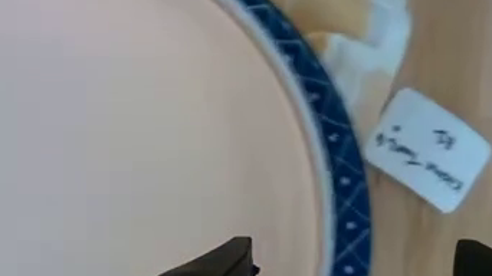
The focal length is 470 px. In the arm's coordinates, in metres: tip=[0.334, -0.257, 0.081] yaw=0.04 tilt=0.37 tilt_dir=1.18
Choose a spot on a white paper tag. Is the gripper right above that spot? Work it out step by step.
White paper tag: at (426, 147)
Spot straight below the gripper: (300, 232)
Error right in the picture ≈ 0.059 m
Error up in the picture ≈ 0.033 m
Picture right, in the arm's axes = (cos(yaw), sin(yaw)) = (cos(0.04), sin(0.04)) = (0.999, 0.040)
Picture up, in the arm's axes = (-sin(yaw), cos(yaw)) = (-0.040, 0.999)
Move = error right × picture right + error up × picture up = 0.059 × (0.999, 0.040) + 0.033 × (-0.040, 0.999) = (0.058, 0.035) m
Goal = tip + move = (0.334, -0.257) + (0.058, 0.035) = (0.392, -0.222) m
Distance to move = √(0.058² + 0.035²) = 0.068 m
Lined up (within 0.02 m)? 0.068 ≥ 0.02, so no
